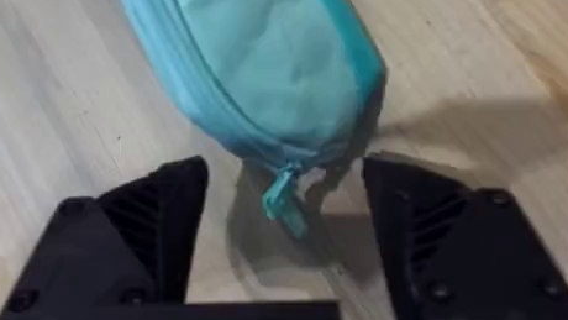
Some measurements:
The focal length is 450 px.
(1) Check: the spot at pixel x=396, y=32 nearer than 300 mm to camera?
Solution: Yes
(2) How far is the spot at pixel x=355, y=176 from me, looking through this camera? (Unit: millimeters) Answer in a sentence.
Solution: Looking through the camera, the spot at pixel x=355, y=176 is about 229 mm away.
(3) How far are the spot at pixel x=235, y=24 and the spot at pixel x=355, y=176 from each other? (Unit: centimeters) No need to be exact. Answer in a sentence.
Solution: The vector from the spot at pixel x=235, y=24 to the spot at pixel x=355, y=176 has a length of 10 cm.
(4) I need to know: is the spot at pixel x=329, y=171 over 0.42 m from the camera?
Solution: No
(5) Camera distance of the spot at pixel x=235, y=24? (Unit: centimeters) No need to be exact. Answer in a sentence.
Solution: The spot at pixel x=235, y=24 sits 16 cm from the camera.
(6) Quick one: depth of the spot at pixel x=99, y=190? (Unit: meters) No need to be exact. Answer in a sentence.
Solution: The range from the camera to the spot at pixel x=99, y=190 is 0.29 m.
